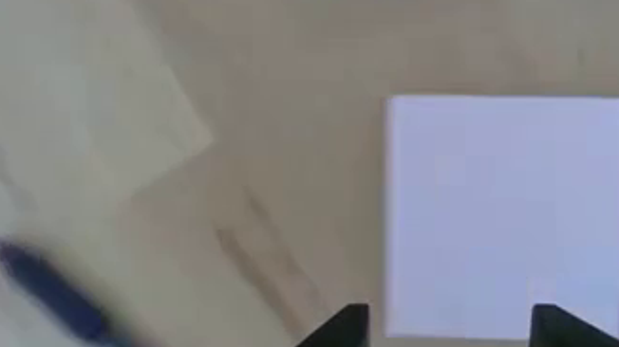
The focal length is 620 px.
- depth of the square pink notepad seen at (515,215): 18.4 centimeters
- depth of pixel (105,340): 21.5 centimeters
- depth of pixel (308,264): 20.3 centimeters
